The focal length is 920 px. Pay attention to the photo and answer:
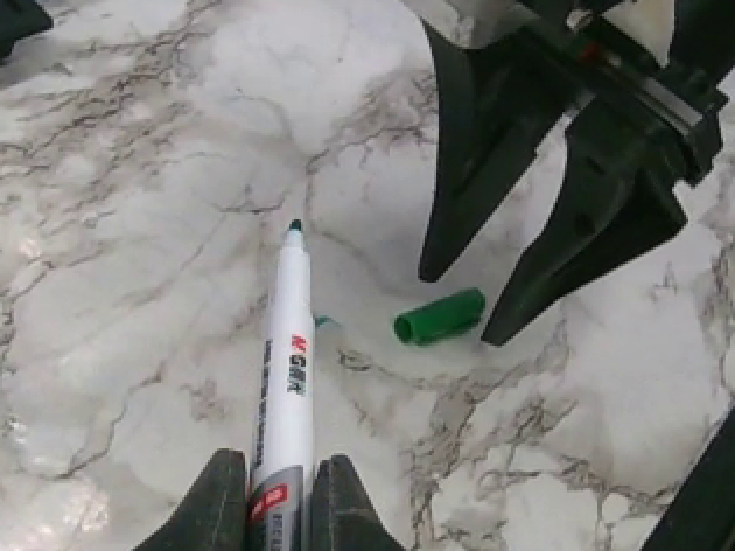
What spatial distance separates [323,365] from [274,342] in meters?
0.160

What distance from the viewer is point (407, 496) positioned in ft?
0.995

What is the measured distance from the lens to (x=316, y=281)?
1.117ft

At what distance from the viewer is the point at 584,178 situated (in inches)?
10.63

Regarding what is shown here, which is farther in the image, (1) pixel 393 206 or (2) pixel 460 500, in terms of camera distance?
(1) pixel 393 206

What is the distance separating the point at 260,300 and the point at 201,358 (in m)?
0.036

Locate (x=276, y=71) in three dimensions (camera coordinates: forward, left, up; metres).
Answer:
(0.400, 0.039, 0.087)

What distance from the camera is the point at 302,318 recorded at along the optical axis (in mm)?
165

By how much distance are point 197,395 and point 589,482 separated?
158mm

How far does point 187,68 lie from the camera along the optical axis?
374mm

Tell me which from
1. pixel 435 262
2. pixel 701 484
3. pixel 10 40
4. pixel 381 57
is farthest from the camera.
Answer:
pixel 381 57

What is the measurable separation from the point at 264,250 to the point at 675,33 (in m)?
0.154

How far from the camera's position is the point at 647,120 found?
0.807 ft

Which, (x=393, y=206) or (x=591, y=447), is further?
(x=393, y=206)

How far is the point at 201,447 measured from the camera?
0.276m

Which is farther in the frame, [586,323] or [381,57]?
[381,57]

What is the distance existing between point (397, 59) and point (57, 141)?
7.41 inches

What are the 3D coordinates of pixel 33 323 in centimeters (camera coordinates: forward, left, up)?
(27.3, 10.1, -1.5)

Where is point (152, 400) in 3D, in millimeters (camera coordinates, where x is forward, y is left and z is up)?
(278, 66, -39)

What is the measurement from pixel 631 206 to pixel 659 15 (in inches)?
3.28

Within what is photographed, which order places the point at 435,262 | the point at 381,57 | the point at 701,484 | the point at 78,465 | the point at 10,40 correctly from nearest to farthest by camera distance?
the point at 78,465
the point at 10,40
the point at 435,262
the point at 701,484
the point at 381,57

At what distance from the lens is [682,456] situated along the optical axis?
384mm

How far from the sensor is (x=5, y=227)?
11.35 inches
